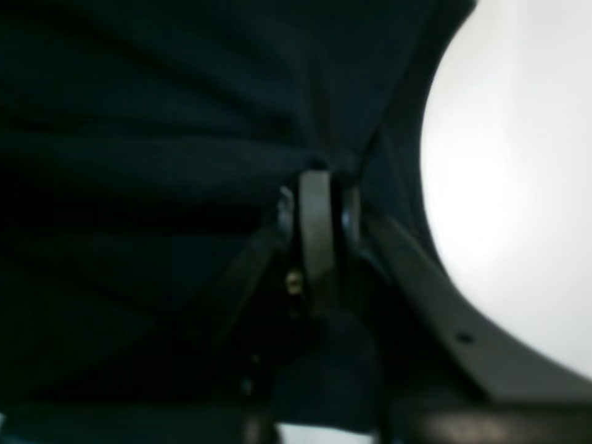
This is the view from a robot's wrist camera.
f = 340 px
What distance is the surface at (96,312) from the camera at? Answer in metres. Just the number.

0.137

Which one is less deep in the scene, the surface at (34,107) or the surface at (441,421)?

surface at (441,421)

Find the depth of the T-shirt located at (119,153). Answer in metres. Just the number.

0.133

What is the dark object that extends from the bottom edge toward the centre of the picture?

It appears to be the gripper of the robot or hand-held device that carries the camera.

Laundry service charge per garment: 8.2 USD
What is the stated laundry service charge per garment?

The stated laundry service charge is 8.2 USD per garment.

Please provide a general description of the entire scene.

A dark, wrinkled piece of fabric fills most of the view, with a bright white surface visible on the right. The dark, blurred parts of a gripper extend up from the bottom edge toward the centre of the image, where they meet the fabric.

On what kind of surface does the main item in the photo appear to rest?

A plain white surface.

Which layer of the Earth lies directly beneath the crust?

The mantle lies directly beneath the Earth's crust.

